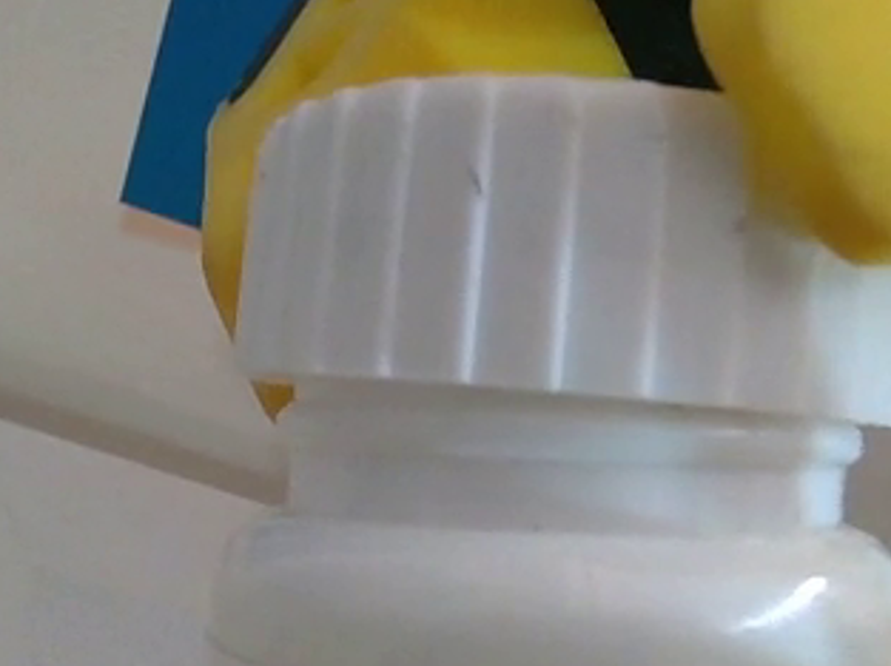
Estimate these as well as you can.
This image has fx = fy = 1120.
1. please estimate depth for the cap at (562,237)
52 mm
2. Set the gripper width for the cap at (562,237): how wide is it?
15 mm
